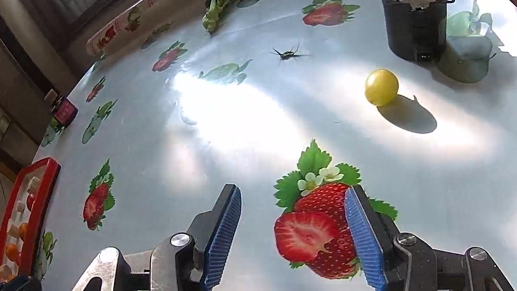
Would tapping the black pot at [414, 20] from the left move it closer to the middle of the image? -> No
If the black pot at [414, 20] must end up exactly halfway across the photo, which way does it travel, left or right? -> Left
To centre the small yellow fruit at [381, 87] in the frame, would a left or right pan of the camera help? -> Right
